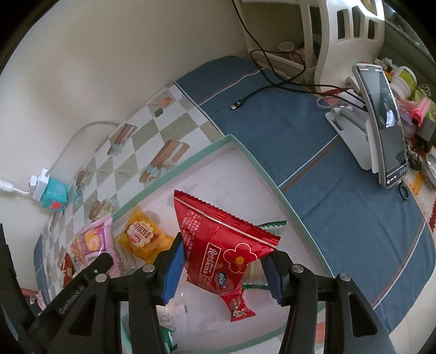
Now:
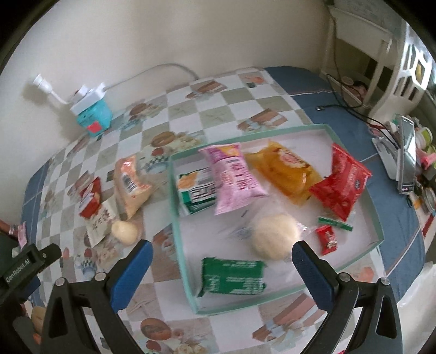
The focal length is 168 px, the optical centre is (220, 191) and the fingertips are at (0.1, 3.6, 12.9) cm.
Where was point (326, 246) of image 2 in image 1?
[233, 315]
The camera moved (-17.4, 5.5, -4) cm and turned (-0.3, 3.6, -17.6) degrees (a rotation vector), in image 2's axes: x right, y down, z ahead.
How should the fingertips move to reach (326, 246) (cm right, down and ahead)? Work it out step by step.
In image 1: (233, 315)
Lens distortion: too large to triangulate
Depth by eye ≈ 18.0 cm
Right of the camera ≈ 13.9 cm
Down from the camera ≈ 7.2 cm
Offset = (right, down, depth) - fingertips = (13.9, 7.2, 18.0) - (0.1, 3.6, 12.9) = (13.8, 3.6, 5.1) cm
If I closed now, would that point be between the fingertips? no
